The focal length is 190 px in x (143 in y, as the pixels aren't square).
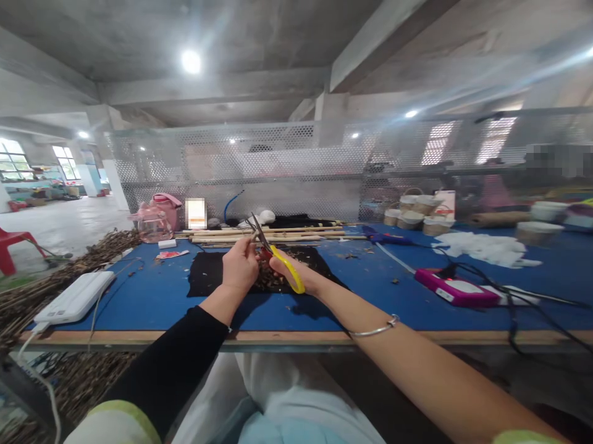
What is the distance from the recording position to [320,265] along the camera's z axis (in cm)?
52.0

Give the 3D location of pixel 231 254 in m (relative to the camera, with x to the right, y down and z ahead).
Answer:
(-0.114, 0.078, 0.329)

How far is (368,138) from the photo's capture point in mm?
7153

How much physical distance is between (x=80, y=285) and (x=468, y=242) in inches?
38.24

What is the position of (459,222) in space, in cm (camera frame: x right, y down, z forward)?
(64.2, 0.4, 105.7)

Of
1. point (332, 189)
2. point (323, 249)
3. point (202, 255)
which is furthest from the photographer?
point (332, 189)

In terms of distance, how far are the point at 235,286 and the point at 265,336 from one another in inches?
4.07

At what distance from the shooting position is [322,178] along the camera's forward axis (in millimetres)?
821

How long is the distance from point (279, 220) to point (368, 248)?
0.321 m

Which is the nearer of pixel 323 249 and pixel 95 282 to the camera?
pixel 95 282

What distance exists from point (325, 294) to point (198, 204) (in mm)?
644

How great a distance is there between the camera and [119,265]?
40.2 centimetres

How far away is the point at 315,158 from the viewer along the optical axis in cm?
79.5

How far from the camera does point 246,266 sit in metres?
0.323

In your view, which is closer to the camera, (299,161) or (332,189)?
(299,161)

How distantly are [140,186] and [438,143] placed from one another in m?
10.616

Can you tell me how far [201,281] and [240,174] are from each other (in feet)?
1.786

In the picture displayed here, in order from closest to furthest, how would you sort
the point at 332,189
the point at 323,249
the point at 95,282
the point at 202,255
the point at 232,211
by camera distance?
the point at 95,282, the point at 202,255, the point at 323,249, the point at 232,211, the point at 332,189

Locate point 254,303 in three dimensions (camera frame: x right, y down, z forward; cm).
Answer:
(-7.6, 19.9, 34.7)

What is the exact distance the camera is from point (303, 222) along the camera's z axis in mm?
794

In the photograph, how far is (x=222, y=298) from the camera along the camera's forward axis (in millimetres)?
280

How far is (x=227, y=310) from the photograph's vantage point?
27.1 centimetres

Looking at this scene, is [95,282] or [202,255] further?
[202,255]
